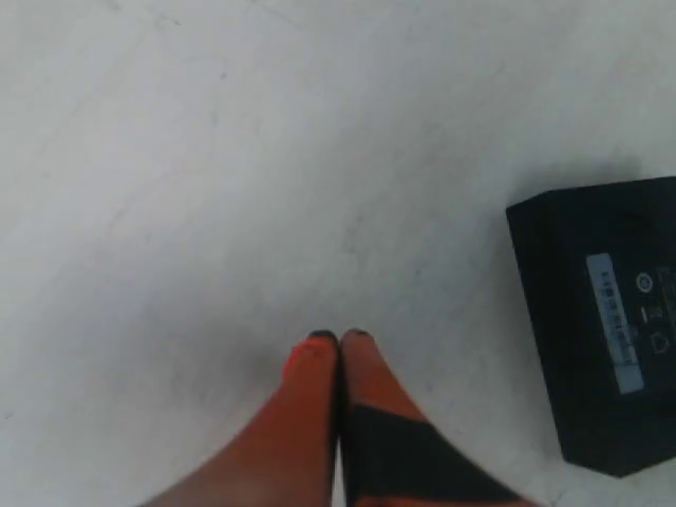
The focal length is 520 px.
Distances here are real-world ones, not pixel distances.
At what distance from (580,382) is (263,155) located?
11.9 centimetres

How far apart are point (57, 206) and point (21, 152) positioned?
0.018 m

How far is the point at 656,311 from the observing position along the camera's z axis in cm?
16.1

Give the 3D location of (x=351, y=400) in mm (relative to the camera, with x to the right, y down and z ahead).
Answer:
(3, 29, 90)

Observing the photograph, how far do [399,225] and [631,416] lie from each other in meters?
0.087

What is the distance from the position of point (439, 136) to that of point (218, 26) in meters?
0.083

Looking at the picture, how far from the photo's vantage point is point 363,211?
0.552ft

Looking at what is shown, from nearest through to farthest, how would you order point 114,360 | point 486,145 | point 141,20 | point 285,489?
1. point 285,489
2. point 114,360
3. point 141,20
4. point 486,145

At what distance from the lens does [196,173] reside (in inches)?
6.10

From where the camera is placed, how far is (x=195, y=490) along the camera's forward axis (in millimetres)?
60

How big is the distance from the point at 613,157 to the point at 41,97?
0.656 feet

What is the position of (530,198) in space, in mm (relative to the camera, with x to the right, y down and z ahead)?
(64, -11, 171)

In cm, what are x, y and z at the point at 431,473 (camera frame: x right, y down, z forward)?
(1.2, 3.1, 6.7)

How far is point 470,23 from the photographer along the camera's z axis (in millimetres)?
201

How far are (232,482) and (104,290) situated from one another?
93 mm

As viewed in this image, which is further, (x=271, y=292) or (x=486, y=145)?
(x=486, y=145)

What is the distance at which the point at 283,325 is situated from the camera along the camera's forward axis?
0.152 metres

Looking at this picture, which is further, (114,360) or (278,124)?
(278,124)

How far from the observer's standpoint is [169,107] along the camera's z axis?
157mm

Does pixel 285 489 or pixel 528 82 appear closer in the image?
pixel 285 489

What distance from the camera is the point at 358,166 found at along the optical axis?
0.563ft

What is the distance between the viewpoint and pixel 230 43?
16.9cm

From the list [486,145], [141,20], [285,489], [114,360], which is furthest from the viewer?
[486,145]
